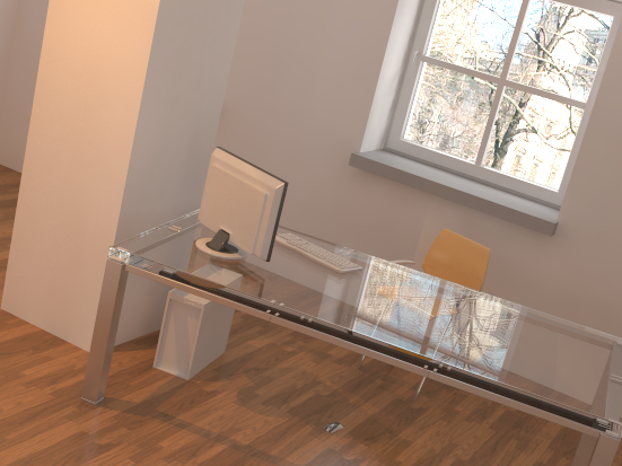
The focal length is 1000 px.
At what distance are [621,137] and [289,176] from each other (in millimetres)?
2126

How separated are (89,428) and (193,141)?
5.20ft

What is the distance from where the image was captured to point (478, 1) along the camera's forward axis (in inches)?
312

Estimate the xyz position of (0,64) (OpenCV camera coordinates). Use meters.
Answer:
(-2.30, -1.24, 7.46)

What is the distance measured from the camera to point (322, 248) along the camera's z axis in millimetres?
4925

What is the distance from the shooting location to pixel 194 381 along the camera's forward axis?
16.3ft

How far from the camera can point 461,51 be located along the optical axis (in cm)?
804

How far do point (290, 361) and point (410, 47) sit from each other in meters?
2.22

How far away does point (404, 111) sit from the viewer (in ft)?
21.1

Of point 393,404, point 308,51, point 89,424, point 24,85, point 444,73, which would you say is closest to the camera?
point 89,424

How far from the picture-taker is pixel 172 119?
4.90 meters

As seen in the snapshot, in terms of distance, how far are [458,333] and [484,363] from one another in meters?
0.29

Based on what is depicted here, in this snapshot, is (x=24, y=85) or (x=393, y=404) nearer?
(x=393, y=404)

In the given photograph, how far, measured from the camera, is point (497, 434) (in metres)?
5.20

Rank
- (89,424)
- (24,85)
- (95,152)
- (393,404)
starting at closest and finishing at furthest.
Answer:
1. (89,424)
2. (95,152)
3. (393,404)
4. (24,85)

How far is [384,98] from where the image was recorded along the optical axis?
6.32 m

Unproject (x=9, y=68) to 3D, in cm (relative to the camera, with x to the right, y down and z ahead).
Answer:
(-225, -123, 754)

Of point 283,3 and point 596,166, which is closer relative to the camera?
point 596,166

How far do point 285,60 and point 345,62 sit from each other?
435 millimetres

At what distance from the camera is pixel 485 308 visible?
472cm

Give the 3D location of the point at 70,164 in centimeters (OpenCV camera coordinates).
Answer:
(-117, -33, 489)

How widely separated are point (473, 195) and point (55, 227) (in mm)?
2395

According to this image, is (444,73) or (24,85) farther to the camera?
(444,73)
